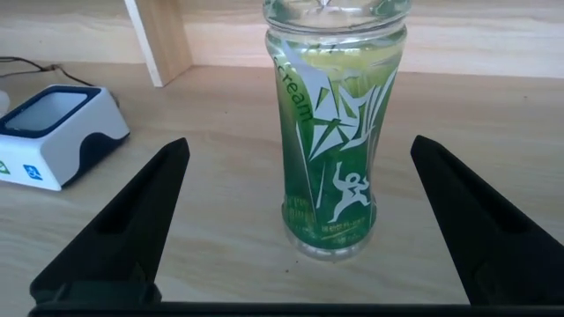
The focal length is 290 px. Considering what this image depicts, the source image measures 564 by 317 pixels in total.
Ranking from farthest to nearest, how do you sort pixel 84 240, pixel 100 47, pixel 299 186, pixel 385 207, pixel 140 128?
pixel 100 47 > pixel 140 128 > pixel 385 207 > pixel 299 186 > pixel 84 240

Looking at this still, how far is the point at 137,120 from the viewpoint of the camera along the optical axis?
1.295 ft

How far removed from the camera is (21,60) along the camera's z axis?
2.114ft

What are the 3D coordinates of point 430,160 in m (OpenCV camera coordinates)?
(0.056, 0.000, 0.107)

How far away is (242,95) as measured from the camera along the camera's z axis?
1.404 ft

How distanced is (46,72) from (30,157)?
432 millimetres

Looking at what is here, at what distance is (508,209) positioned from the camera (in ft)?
0.263

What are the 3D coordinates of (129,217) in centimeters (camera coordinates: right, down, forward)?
(-4.3, 1.6, 8.2)

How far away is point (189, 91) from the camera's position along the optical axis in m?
0.458

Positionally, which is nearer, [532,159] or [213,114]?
[532,159]

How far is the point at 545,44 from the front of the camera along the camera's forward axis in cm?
38.2

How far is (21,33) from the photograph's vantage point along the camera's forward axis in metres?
0.613

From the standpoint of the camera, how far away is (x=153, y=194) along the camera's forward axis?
0.291 ft

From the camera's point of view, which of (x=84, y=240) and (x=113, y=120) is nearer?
(x=84, y=240)

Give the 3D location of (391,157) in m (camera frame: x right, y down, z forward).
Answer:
(0.114, -0.003, 0.294)

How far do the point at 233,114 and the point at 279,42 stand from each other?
0.267 m

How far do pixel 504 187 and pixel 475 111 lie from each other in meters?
0.133

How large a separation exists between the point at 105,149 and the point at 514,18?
54.3 cm

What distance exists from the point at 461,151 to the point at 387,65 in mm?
218

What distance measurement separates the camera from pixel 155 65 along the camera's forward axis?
1.504 ft

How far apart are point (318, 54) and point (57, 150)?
28.4cm

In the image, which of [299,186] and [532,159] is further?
[532,159]

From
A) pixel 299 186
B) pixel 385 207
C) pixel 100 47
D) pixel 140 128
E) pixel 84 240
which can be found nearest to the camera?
pixel 84 240
